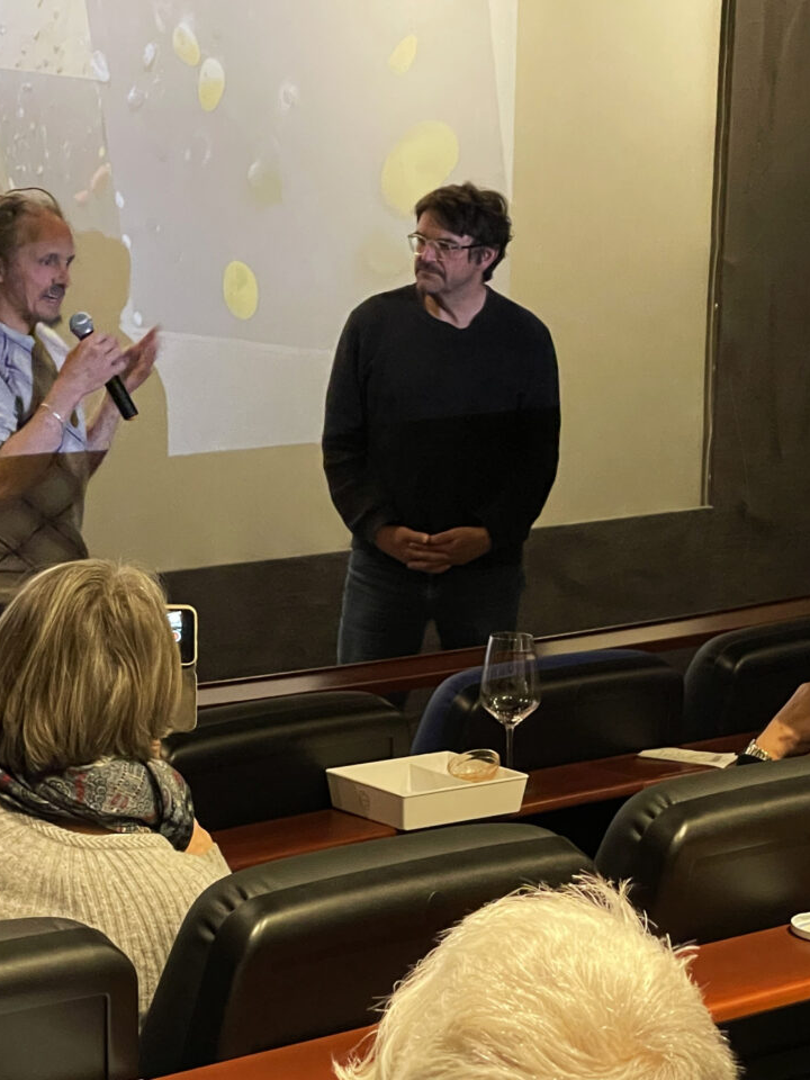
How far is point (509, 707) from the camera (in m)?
3.158
